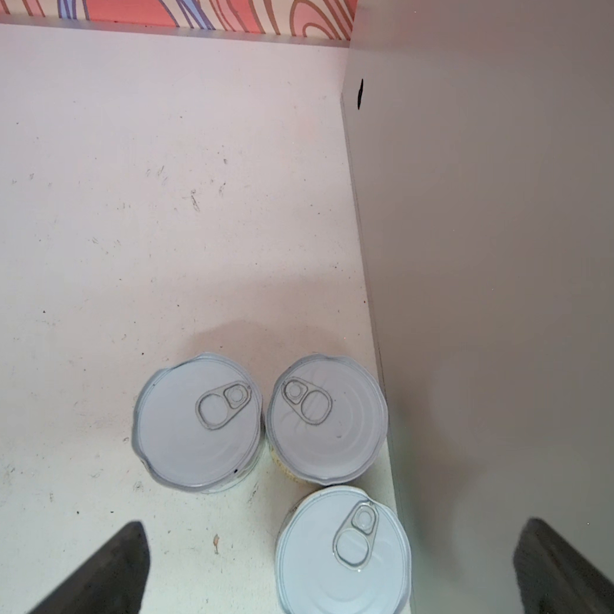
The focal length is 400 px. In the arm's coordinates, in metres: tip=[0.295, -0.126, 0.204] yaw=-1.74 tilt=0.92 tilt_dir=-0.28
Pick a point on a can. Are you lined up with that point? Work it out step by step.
Can: at (199, 429)
Where the gripper would land if lowered vertically: (289, 536)
Error right in the picture ~ -0.054 m
Error up in the picture ~ 0.052 m
Picture right, in the arm's axes = (cos(yaw), sin(yaw)) = (cos(-1.74), sin(-1.74)) = (-0.168, -0.986)
Picture up, in the arm's axes = (-sin(yaw), cos(yaw)) = (0.986, -0.168)
Move = error right * picture right + error up * picture up = -0.054 * (-0.168, -0.986) + 0.052 * (0.986, -0.168) = (0.060, 0.045) m
New position = tip + move = (0.295, -0.126) + (0.060, 0.045) = (0.355, -0.081) m
Distance to move = sqrt(0.060**2 + 0.045**2) = 0.075 m
Lined up (within 0.02 m)? 0.075 >= 0.02, so no
